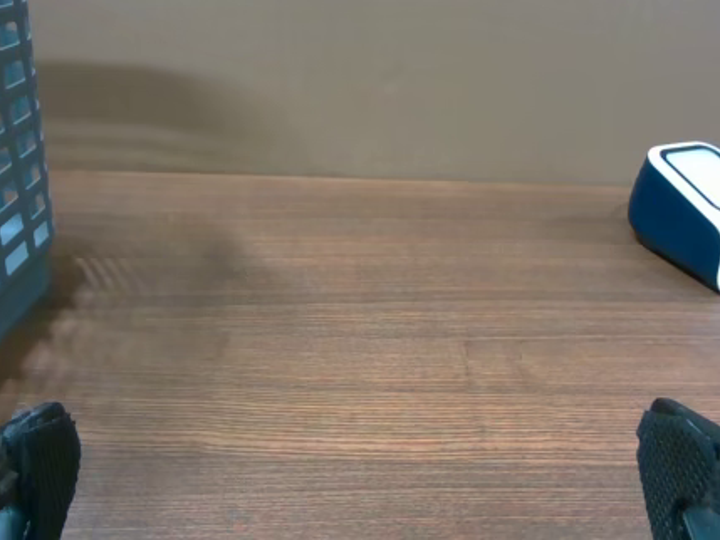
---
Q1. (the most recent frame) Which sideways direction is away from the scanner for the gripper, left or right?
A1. left

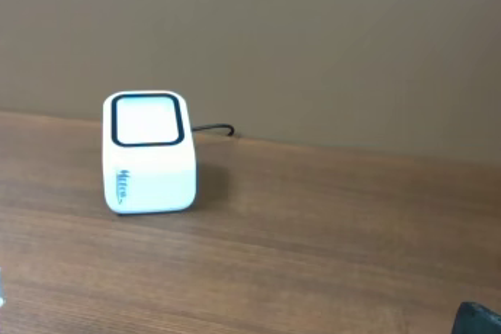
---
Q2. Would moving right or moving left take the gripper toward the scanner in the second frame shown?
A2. left

